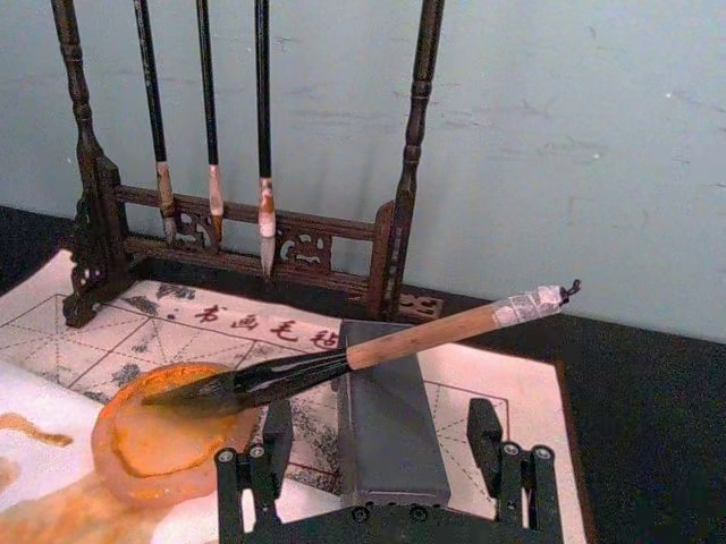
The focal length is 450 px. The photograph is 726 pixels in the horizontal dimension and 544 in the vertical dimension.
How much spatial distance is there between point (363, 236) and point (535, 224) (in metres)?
0.18

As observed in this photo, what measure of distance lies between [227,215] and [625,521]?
330mm

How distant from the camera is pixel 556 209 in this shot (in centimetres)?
40.3

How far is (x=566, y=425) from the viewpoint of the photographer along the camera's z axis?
0.31 m

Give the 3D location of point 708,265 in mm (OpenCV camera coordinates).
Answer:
(309, -6, 393)

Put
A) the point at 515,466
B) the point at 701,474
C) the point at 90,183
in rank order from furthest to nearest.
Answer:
1. the point at 90,183
2. the point at 701,474
3. the point at 515,466

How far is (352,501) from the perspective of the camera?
0.666 ft

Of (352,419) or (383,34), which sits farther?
(383,34)

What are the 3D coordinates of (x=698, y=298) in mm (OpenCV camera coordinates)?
(313, 24, 409)

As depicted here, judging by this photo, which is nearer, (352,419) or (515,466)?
(515,466)

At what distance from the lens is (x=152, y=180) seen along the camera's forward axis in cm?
49.7

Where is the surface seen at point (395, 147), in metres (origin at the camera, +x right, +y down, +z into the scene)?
(0.032, -0.116, 0.414)

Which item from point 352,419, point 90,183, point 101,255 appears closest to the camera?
point 352,419

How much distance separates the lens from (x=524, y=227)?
1.370 ft

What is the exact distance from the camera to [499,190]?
408 millimetres

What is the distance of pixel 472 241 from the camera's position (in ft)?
1.43

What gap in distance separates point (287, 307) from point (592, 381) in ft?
0.87

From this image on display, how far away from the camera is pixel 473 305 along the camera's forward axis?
444 mm

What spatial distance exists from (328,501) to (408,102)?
319 mm

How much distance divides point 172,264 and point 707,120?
0.49m

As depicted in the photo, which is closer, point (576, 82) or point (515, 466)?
point (515, 466)

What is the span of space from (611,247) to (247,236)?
14.42 inches

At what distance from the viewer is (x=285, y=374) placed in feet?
0.82
